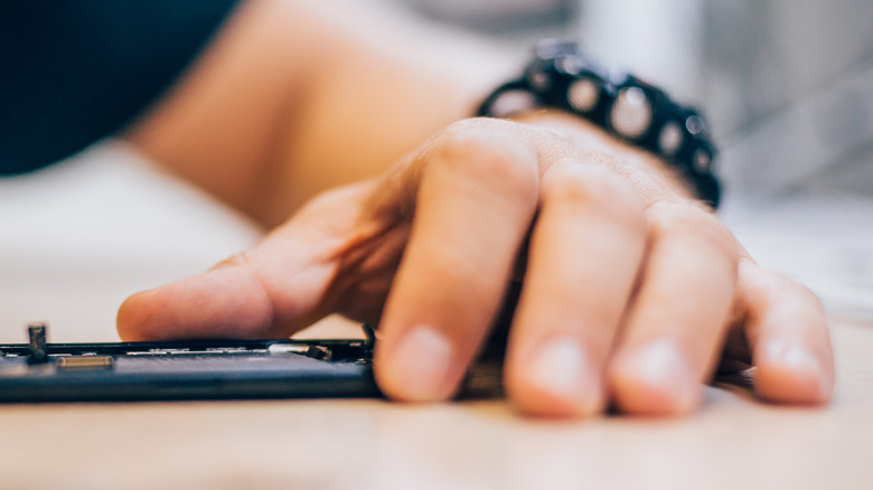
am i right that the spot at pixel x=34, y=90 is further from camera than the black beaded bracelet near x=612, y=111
yes
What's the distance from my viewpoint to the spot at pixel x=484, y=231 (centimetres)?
13.6 cm
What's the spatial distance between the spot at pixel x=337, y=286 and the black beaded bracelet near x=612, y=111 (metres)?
0.097 m
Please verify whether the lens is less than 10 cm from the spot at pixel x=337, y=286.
no
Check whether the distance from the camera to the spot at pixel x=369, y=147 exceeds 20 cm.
yes
